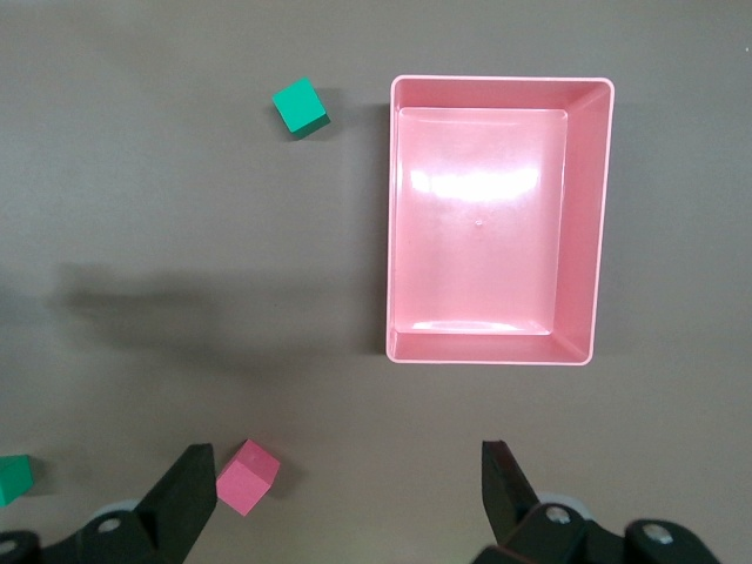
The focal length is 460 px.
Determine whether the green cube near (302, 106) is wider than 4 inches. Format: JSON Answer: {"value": false}
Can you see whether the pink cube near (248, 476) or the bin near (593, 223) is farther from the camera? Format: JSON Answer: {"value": "pink cube"}
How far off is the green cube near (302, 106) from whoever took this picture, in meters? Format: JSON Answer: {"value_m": 0.541}
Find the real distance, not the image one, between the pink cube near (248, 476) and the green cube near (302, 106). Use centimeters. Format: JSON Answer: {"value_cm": 48.0}
